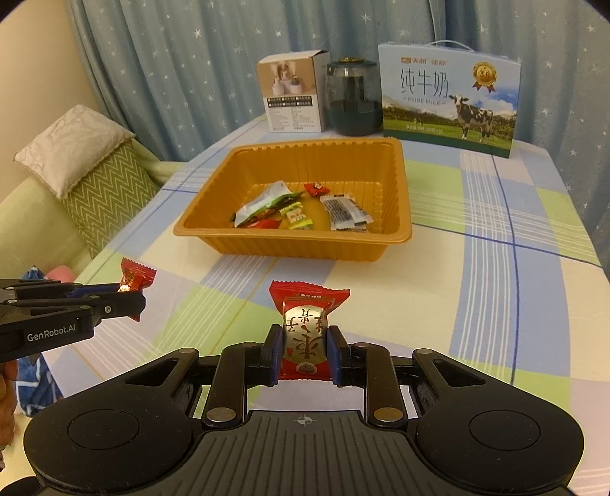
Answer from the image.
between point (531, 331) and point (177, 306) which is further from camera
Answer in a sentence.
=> That's point (177, 306).
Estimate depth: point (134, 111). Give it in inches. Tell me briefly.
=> Looks like 41.3 inches.
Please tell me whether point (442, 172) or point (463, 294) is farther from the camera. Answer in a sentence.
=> Point (442, 172), it's more distant.
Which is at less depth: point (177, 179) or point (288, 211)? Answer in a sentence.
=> Point (288, 211) is nearer.
